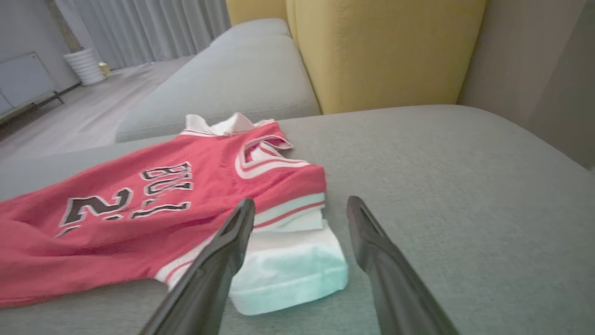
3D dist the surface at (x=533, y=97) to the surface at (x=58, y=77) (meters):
3.890
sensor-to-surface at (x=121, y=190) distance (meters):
0.282
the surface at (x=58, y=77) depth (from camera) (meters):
2.442
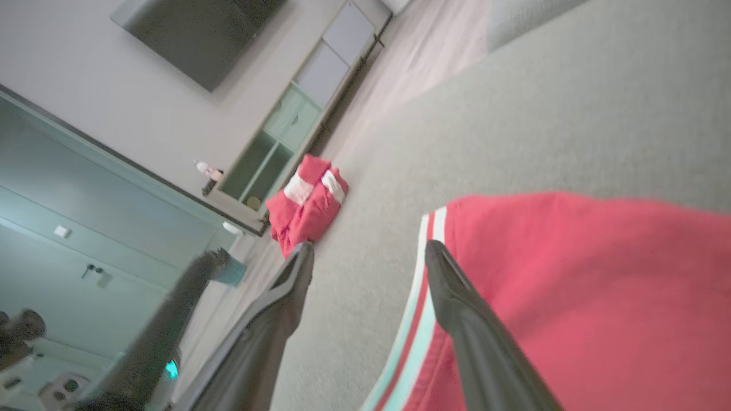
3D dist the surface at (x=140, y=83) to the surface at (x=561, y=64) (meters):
2.479
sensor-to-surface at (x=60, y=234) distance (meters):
2.102
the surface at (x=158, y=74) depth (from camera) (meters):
1.884
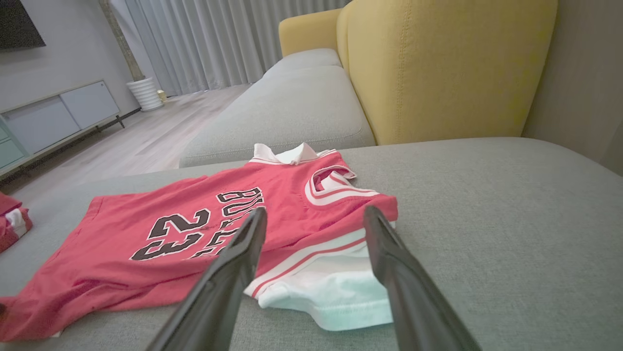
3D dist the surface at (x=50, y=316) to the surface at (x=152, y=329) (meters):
0.112
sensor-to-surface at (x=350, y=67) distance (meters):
1.277
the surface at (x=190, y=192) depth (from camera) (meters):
0.357
